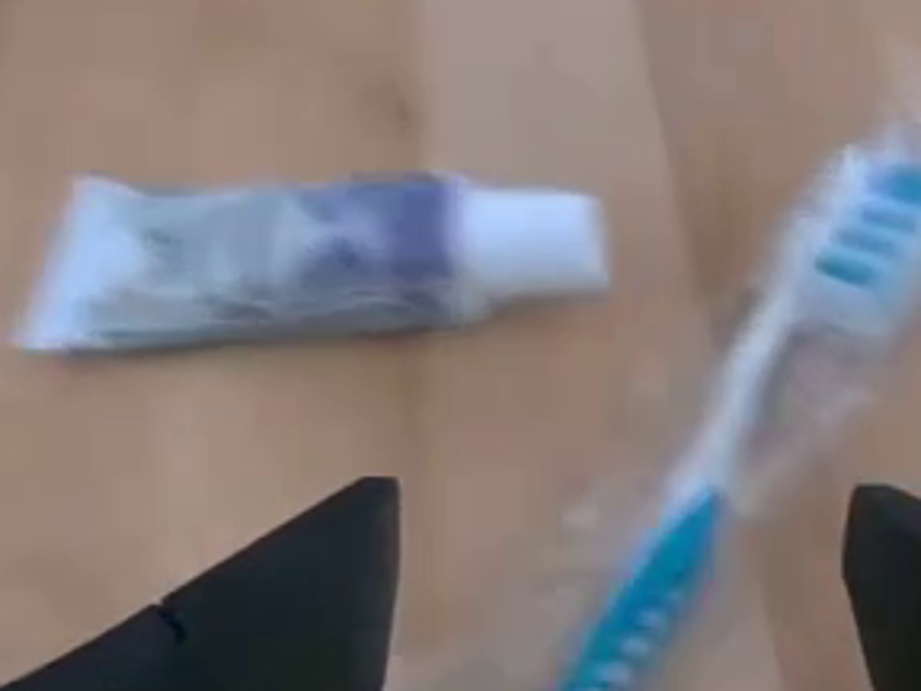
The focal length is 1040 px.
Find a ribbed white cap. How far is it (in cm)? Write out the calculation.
Pixel: (532, 228)
Opposite edges: (457, 247), (603, 232)
Apparent span = √((603 - 457)² + (247 - 232)²) = 147 px
Real span ≈ 2.3 cm
Distance from the camera = focal length · real span / apparent span = 1040 · 2.3 / 147 = 16.3 cm
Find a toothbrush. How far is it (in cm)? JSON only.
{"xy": [881, 222], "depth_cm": 16.0}
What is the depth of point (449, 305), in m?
0.165
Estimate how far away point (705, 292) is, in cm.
17.3
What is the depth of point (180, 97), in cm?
21.5
